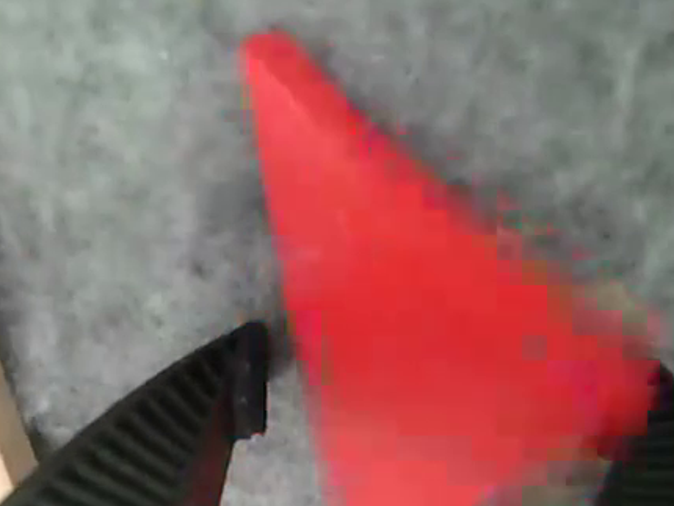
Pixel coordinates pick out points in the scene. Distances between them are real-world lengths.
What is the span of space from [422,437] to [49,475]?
57 mm

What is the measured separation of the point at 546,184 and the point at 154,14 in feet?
0.202

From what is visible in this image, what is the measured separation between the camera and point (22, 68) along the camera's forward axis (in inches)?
3.91

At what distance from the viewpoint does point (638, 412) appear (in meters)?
0.107

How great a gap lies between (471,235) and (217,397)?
0.043m

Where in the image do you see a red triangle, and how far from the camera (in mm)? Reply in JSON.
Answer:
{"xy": [422, 331], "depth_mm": 107}

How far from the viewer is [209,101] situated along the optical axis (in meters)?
0.102

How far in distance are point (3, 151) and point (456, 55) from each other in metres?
0.068

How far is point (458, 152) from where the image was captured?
0.105 m

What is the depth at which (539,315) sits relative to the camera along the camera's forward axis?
10.5 cm

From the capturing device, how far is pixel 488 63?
100mm

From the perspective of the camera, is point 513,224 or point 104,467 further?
point 513,224

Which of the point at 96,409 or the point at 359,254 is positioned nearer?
the point at 359,254

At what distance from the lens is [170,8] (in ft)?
0.317

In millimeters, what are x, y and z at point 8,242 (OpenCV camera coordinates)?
(-52, -2, 110)

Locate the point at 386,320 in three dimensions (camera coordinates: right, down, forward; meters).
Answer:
(0.007, 0.010, 0.106)

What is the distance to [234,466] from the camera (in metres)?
0.129

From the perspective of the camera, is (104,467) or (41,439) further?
(41,439)
